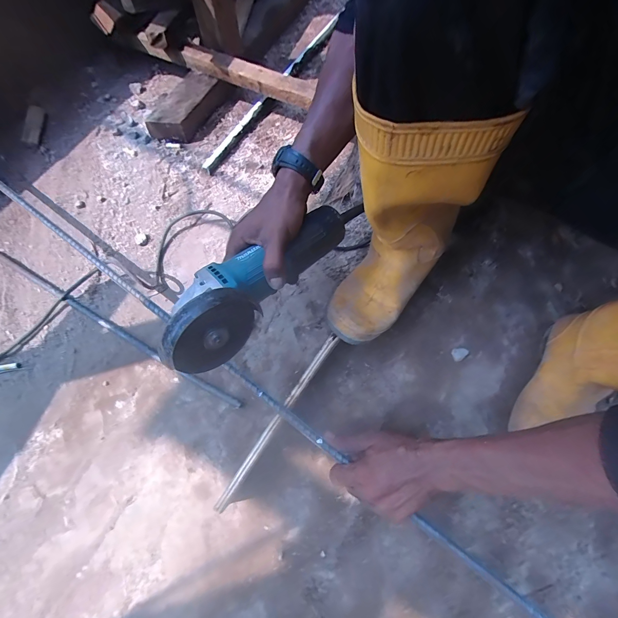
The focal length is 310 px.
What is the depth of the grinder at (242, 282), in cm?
36.9
